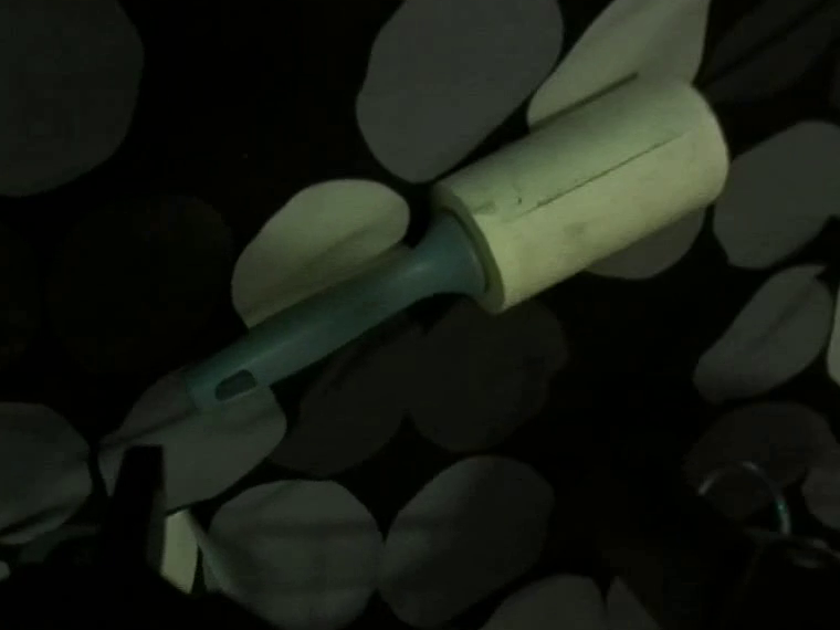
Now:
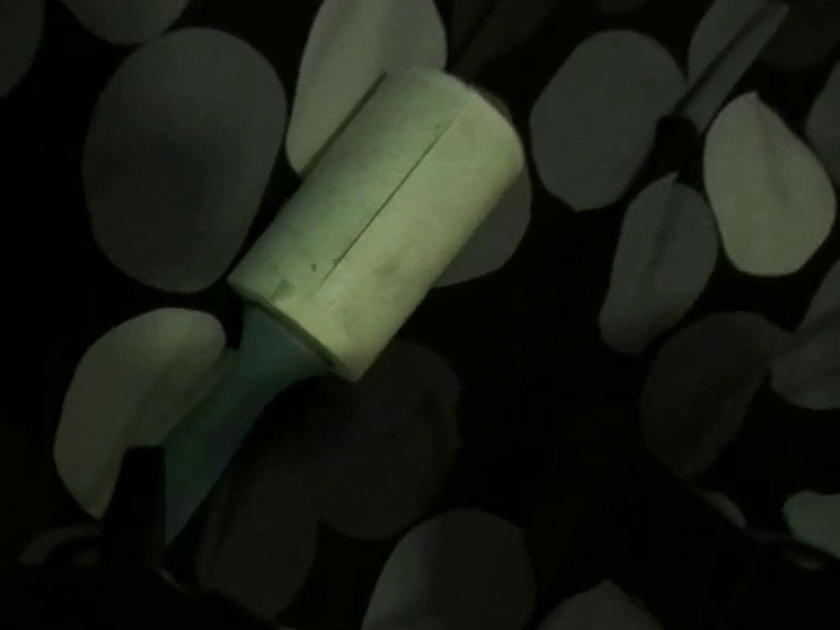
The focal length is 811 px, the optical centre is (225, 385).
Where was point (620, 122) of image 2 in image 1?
[800, 203]
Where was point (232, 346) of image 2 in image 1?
[408, 243]
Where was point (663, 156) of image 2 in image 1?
[820, 248]
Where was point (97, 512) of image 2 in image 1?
[251, 322]
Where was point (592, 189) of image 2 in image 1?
[750, 250]
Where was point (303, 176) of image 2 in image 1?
[534, 128]
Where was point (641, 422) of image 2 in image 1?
[686, 463]
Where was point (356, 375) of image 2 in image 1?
[502, 306]
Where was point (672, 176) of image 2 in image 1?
[818, 269]
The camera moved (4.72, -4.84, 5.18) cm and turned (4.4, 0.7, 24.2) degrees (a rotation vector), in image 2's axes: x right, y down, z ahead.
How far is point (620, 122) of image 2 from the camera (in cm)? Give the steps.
Same point in image 1: (800, 203)
Lens distortion: small
Corrected for the turn = (800, 203) rotated by (-4.4, -0.7, -24.2) degrees = (664, 58)
Disparity in y = 58 - 122 = -64 px
Pixels from centre = 58 - 385 = -327 px
Depth = (focal length * move down - pixels from centre * move ahead) / disparity = (811 * (-4.84) - (-327) * 5.18) / (-64) = (-3925.24 - (-1693.86)) / (-64) = -2231.38 / (-64) = 34.9 cm
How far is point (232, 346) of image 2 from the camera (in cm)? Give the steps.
Same point in image 1: (408, 243)
Lens distortion: small
Corrected for the turn = (408, 243) rotated by (-4.4, -0.7, -24.2) degrees = (335, 246)
Disparity in x = 335 - 232 = 103 px
Pixels from centre = 335 - 225 = 110 px
Depth = (focal length * move right - pixels from centre * move ahead) / disparity = (811 * 4.72 - 110 * 5.18) / 103 = (3827.92 - 569.8) / 103 = 3258.12 / 103 = 31.6 cm
